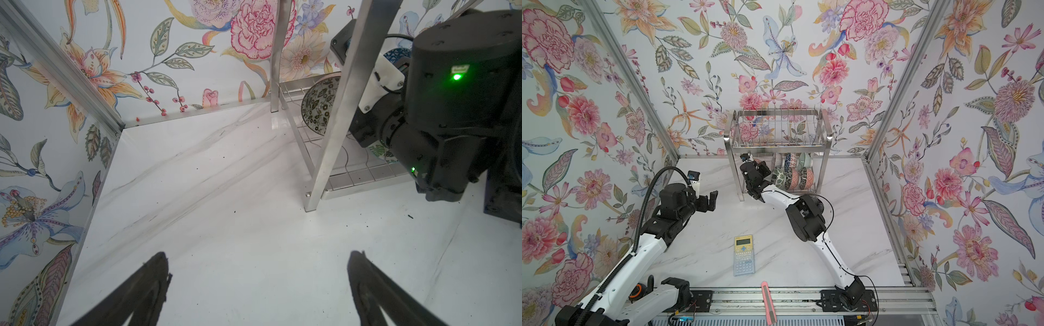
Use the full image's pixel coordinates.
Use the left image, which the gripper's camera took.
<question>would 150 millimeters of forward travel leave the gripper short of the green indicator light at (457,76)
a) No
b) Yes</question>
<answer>a) No</answer>
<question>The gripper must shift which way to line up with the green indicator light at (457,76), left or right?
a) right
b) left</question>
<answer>a) right</answer>
